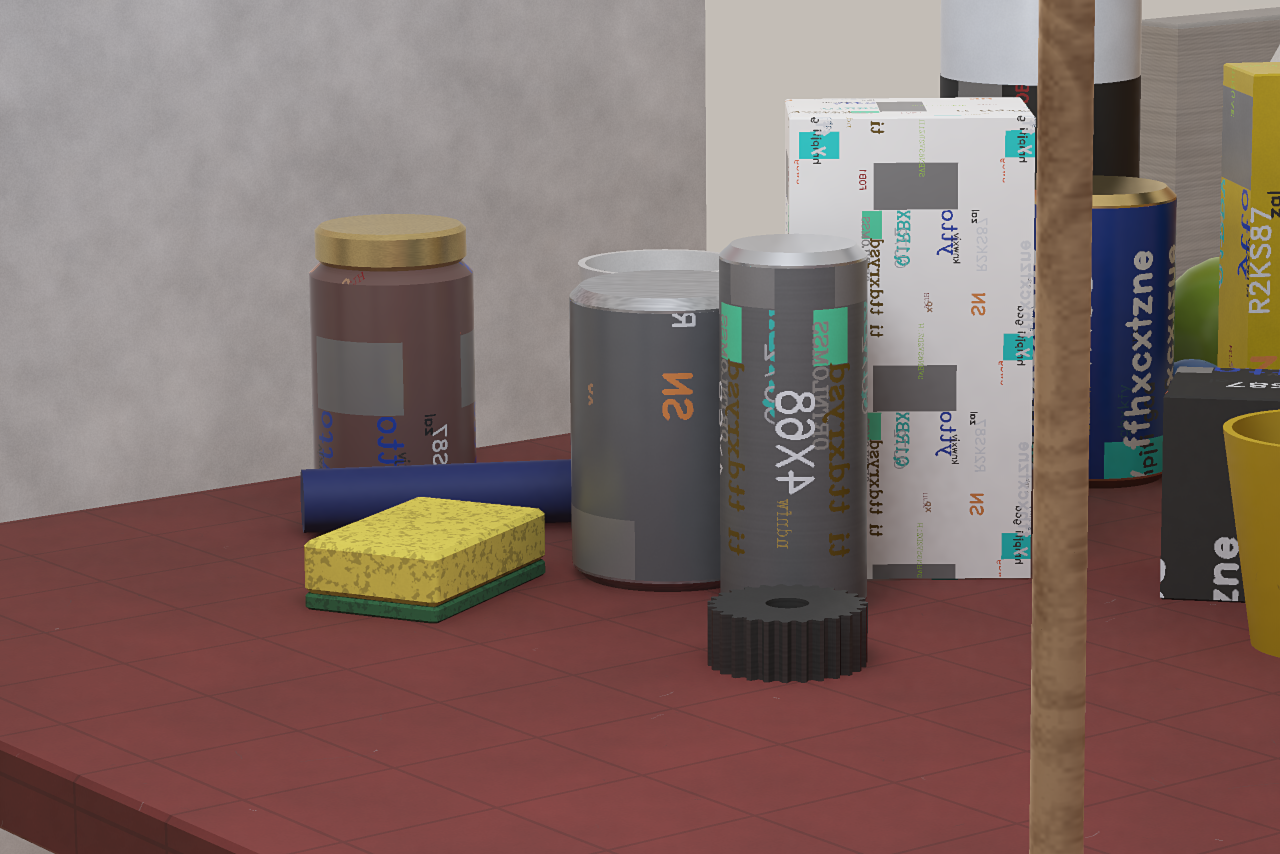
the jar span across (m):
0.07
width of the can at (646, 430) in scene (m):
0.06
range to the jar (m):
1.63
